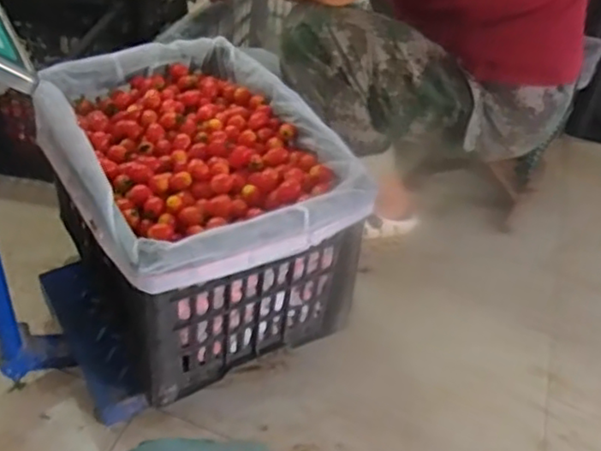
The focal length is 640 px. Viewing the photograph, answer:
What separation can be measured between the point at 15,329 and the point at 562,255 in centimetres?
103.1

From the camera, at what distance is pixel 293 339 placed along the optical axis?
0.989 metres

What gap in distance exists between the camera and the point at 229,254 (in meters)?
0.732

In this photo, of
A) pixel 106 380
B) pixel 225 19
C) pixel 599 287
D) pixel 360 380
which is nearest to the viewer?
pixel 106 380

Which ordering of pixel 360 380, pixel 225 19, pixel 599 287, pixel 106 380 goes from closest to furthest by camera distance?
pixel 106 380
pixel 360 380
pixel 599 287
pixel 225 19

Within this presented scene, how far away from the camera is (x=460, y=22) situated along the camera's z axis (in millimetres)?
1028

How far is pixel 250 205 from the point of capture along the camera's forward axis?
0.863 metres

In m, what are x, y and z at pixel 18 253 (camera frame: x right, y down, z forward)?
(-0.538, 0.054, 1.206)

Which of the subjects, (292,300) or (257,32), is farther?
(257,32)

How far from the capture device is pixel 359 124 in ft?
3.788

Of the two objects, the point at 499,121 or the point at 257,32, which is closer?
the point at 499,121

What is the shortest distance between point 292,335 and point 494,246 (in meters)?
0.554

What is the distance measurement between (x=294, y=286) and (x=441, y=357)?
0.362m

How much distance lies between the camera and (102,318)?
0.985m

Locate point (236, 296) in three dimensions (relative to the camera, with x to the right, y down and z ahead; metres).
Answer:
(-0.084, 0.093, 0.843)

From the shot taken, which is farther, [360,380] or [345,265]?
[360,380]

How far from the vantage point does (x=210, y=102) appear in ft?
3.367

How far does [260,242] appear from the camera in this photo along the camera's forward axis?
29.35 inches

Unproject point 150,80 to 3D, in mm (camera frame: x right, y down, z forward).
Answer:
(-250, -241, 1048)

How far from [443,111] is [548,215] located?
450mm

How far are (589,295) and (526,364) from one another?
0.223 meters

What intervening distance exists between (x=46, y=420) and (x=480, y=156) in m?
0.834

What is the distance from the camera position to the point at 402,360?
3.617ft
